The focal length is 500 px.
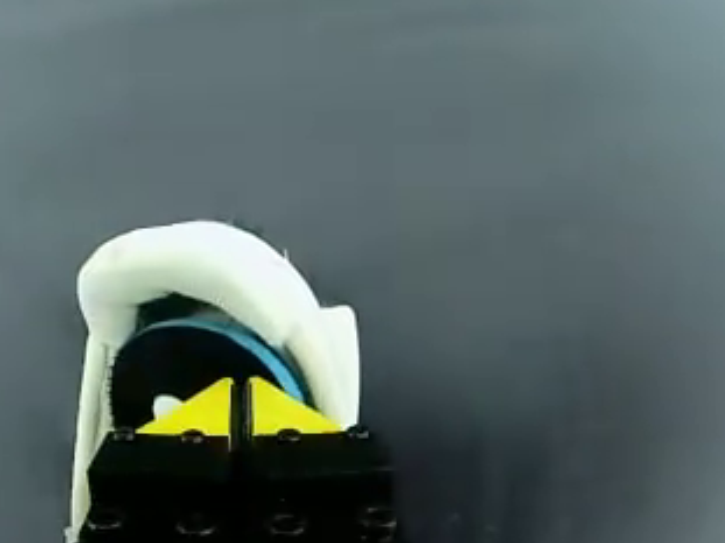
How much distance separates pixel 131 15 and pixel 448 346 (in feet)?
0.86

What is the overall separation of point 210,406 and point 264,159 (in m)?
0.16

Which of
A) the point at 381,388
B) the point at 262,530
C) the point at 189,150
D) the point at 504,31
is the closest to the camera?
the point at 262,530

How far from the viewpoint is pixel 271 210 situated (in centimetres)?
22.2

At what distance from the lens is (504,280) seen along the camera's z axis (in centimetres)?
22.4

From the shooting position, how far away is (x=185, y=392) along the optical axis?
114 millimetres

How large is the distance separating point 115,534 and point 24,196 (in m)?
0.22

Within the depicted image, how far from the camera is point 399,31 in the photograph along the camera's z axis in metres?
0.26

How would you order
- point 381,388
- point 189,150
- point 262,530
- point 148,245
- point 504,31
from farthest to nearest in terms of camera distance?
point 504,31 → point 189,150 → point 381,388 → point 148,245 → point 262,530

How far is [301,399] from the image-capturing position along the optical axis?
0.12 meters

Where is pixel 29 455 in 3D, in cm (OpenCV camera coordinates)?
(-14.6, 9.4, 18.0)

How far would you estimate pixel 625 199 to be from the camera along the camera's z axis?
0.792ft

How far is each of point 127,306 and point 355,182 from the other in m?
0.14

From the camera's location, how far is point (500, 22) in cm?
26.7

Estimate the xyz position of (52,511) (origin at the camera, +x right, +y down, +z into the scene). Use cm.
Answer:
(-13.1, 11.8, 17.5)

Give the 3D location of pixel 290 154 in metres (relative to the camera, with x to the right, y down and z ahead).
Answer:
(-0.034, -0.056, 0.231)

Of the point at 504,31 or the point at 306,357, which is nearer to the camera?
the point at 306,357

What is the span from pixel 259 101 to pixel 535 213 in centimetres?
15.1

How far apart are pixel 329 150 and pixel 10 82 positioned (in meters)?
0.21

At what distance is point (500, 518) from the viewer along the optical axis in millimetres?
195

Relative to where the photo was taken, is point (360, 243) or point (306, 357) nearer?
point (306, 357)

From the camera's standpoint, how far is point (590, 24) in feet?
0.91

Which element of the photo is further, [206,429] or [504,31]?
[504,31]
